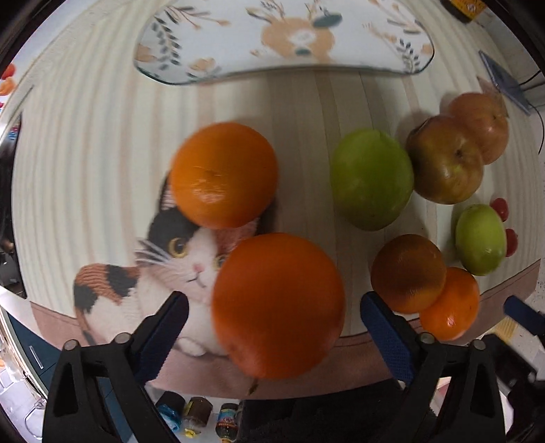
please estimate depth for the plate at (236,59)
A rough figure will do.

13 centimeters

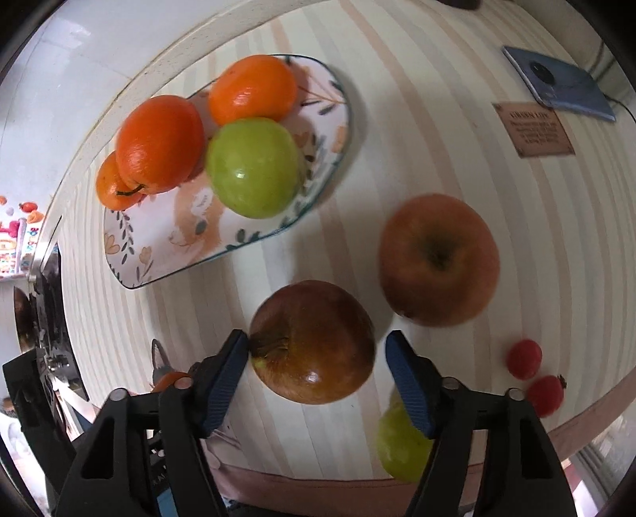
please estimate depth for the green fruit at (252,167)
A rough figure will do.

11 centimeters

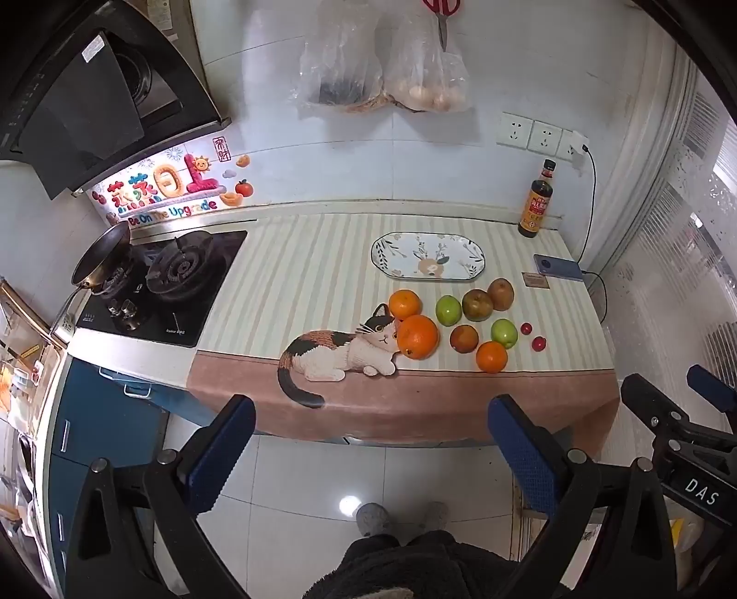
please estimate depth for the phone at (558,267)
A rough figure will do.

65 centimeters

